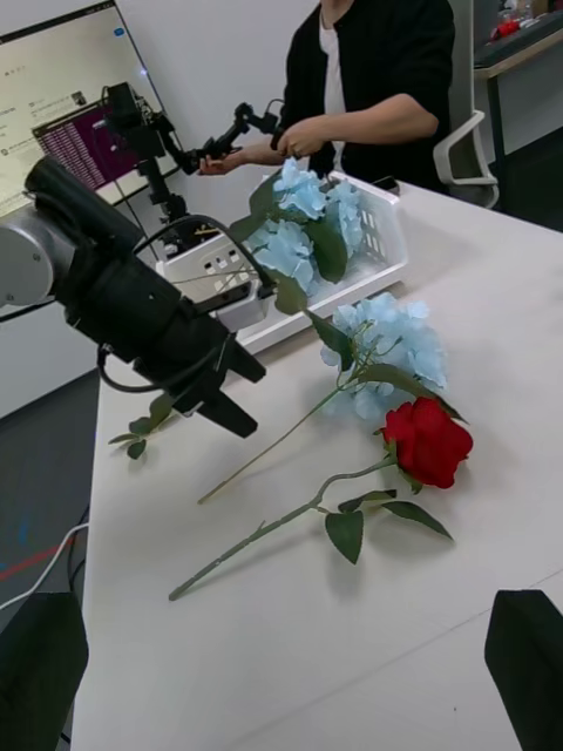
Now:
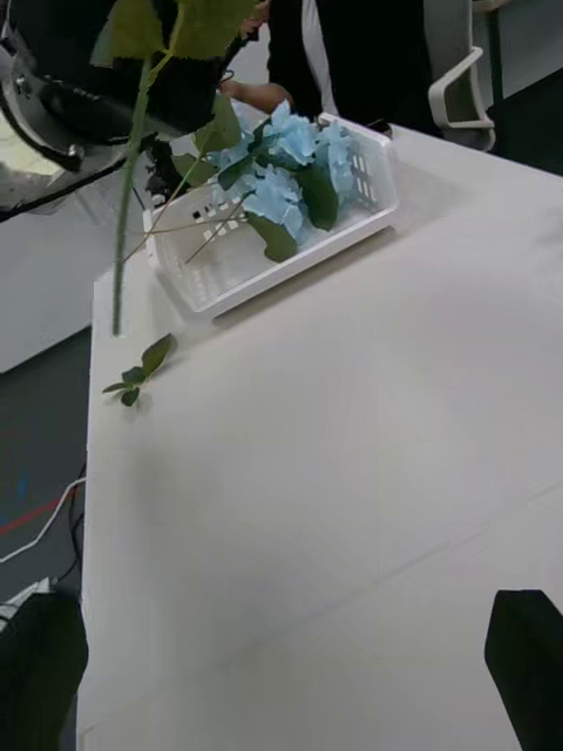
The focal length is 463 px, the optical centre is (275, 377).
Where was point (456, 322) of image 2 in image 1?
[470, 380]
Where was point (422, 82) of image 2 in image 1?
[428, 142]
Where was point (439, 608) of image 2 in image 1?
[462, 697]
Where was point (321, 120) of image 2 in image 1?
[332, 177]
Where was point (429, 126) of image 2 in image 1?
[436, 183]
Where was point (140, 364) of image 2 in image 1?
[147, 414]
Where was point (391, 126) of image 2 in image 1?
[398, 183]
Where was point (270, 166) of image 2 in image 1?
[282, 221]
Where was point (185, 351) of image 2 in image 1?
hidden
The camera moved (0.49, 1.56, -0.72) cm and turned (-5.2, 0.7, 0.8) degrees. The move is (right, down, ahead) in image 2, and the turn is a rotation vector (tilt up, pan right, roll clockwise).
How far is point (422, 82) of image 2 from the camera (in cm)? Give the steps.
Same point in image 1: (428, 142)
Lens distortion: small
Without the rotation = (428, 142) rotated by (5.2, -0.7, -0.8) degrees = (426, 85)
Shift in x = 426 - 422 = 4 px, too small to triangulate
Depth by eye ~ 121.7 cm
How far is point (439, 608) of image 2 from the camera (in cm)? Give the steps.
Same point in image 1: (462, 697)
Lens distortion: too large to triangulate
Depth by eye ~ 31.9 cm
